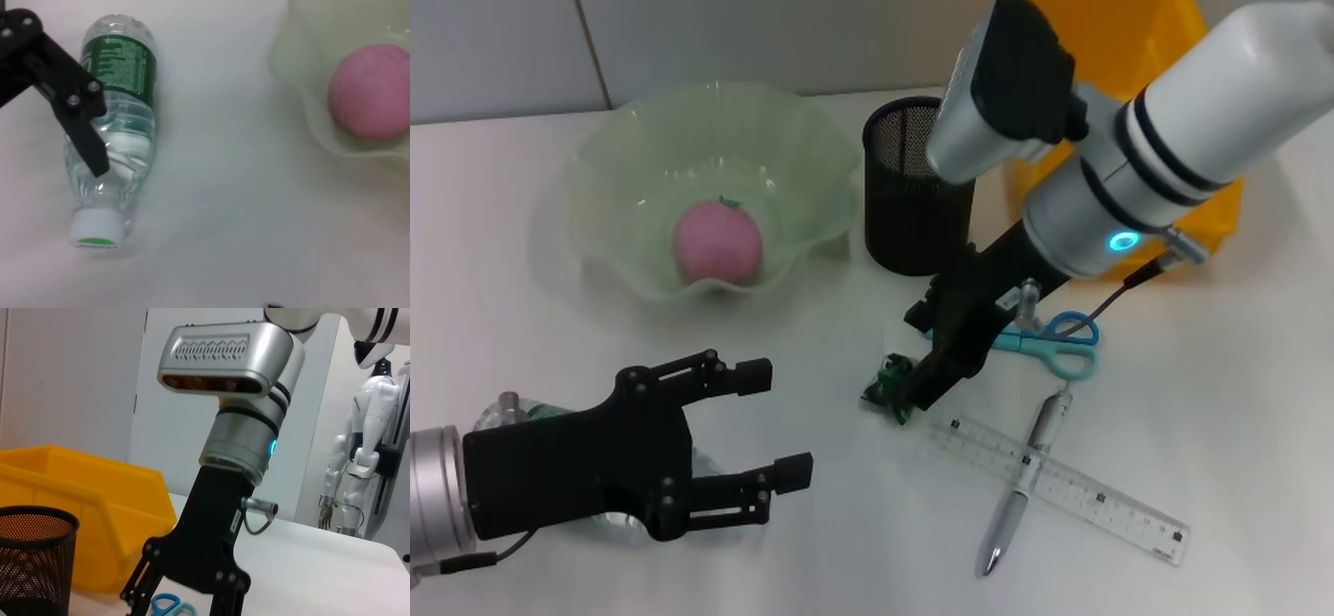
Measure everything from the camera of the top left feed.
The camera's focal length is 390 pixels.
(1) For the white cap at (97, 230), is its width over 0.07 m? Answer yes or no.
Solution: No.
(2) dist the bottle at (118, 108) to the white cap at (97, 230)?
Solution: 0.080 m.
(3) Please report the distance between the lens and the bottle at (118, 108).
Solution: 0.254 m.
